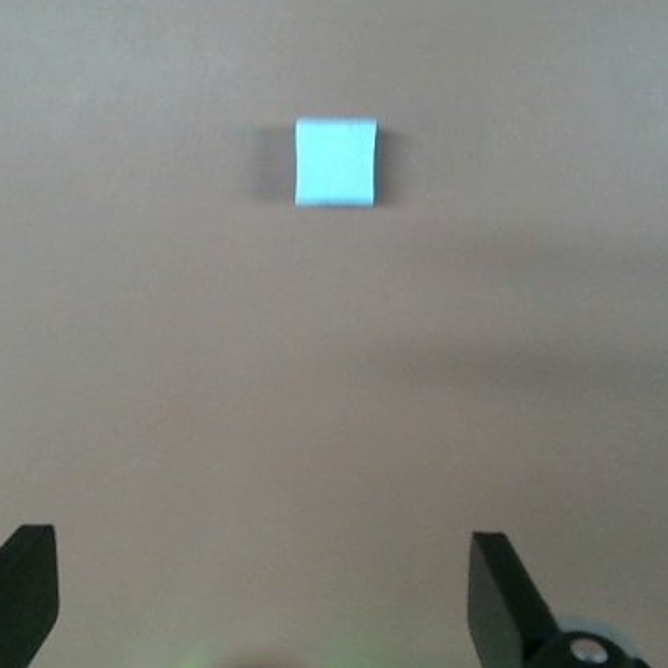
(1) Planning a pinch grasp: is the light blue block narrower than the 4 inches finger gap?
Solution: Yes.
